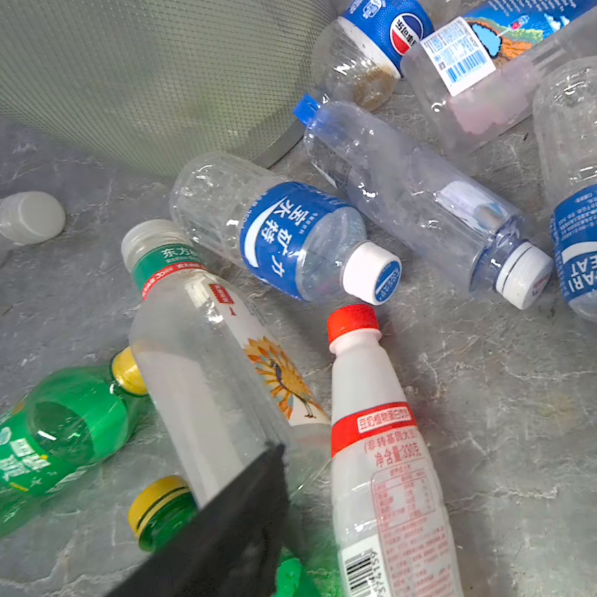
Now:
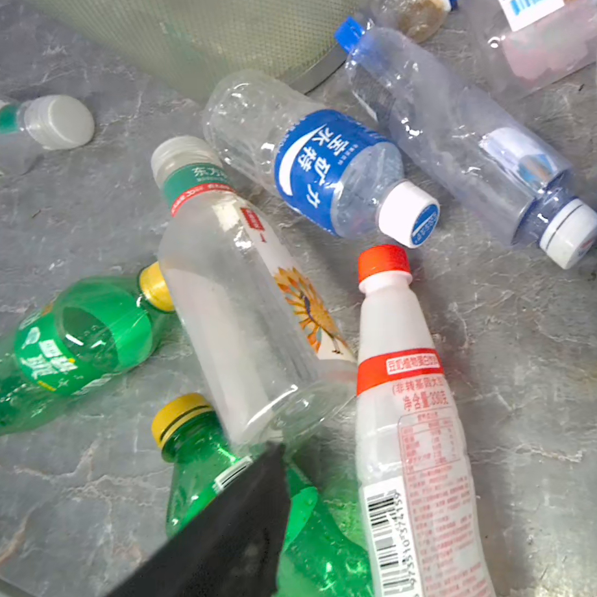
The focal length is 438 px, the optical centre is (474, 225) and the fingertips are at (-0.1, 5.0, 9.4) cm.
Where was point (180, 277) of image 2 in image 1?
[152, 358]
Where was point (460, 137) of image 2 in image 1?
[415, 194]
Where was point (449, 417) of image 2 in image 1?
[422, 468]
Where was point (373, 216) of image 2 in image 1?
[338, 278]
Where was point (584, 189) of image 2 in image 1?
[536, 231]
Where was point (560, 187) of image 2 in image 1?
[510, 232]
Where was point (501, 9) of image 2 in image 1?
[440, 77]
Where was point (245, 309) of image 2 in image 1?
[220, 383]
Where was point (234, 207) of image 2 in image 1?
[203, 285]
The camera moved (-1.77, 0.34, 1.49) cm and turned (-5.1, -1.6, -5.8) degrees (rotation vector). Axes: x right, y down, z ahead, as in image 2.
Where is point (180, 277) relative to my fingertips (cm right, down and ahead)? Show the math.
In image 1: (152, 358)
Lens distortion: small
Without the rotation = (152, 358) rotated by (5.1, 1.6, 5.8) degrees = (167, 283)
Disparity in x = 167 - 180 = -13 px
Pixels from centre = 167 - 474 = -307 px
Depth = (focal length * move right - pixels from centre * move ahead) / disparity = (438 * (-1.77) - (-307) * 1.49) / (-13) = (-775.26 - (-457.43)) / (-13) = -317.83 / (-13) = 24.4 cm
Right of the camera ≈ -16.4 cm
Down from the camera ≈ 2.7 cm
Offset = (right, down, depth) - fingertips = (-16.4, 2.7, 24.4) - (-0.1, 5.0, 9.4) = (-16.3, -2.3, 15.0) cm
If I closed now, would that point be between the fingertips? no
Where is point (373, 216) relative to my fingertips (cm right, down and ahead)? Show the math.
In image 1: (338, 278)
Lens distortion: small
Without the rotation = (338, 278) rotated by (5.1, 1.6, 5.8) degrees = (349, 225)
Disparity in x = 349 - 373 = -24 px
Pixels from centre = 349 - 474 = -125 px
Depth = (focal length * move right - pixels from centre * move ahead) / disparity = (438 * (-1.77) - (-125) * 1.49) / (-24) = (-775.26 - (-186.25)) / (-24) = -589.01 / (-24) = 24.5 cm
Right of the camera = (x - centre x) * depth / focal length = (373 - 474) * 24.5 / 438 = -5.6 cm
Down from the camera = (y - centre y) * depth / focal length = (216 - 225) * 24.5 / 438 = -0.5 cm
Offset = (right, down, depth) - fingertips = (-5.6, -0.5, 24.5) - (-0.1, 5.0, 9.4) = (-5.5, -5.5, 15.1) cm
If I closed now, would that point be between the fingertips? no
